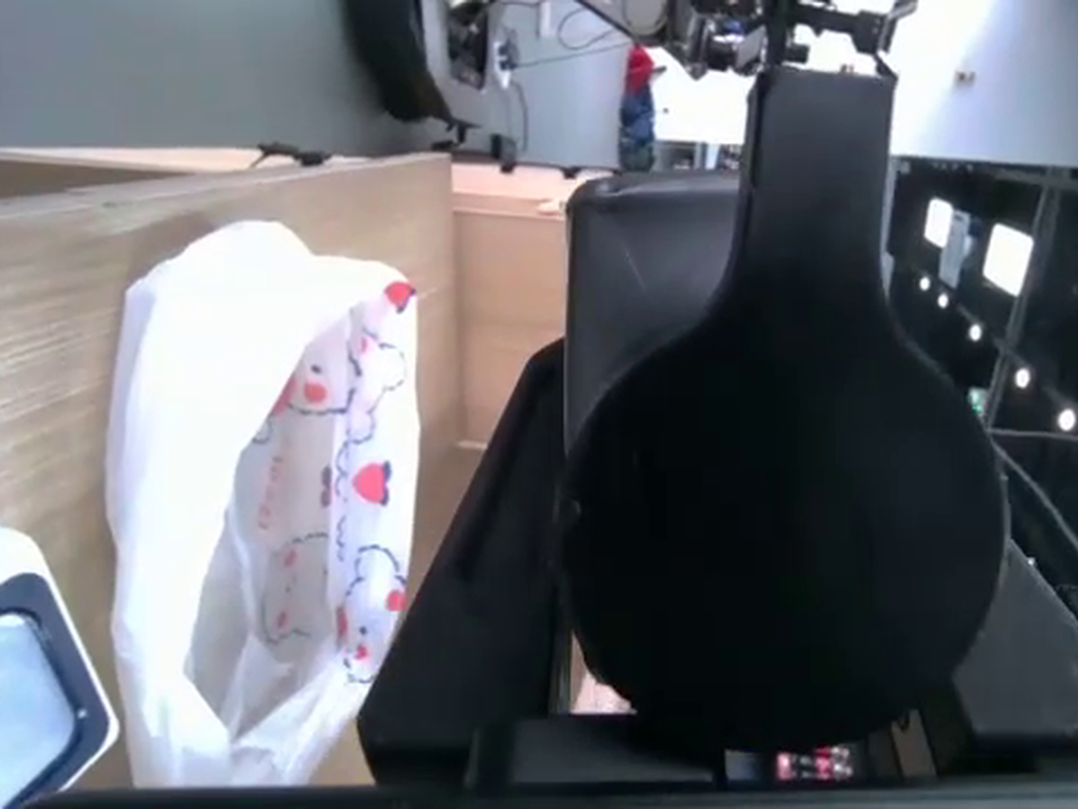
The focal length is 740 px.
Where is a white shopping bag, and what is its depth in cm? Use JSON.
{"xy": [259, 502], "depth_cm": 50.6}
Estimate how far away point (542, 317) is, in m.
0.84
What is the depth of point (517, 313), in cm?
83.8
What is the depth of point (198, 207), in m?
0.42
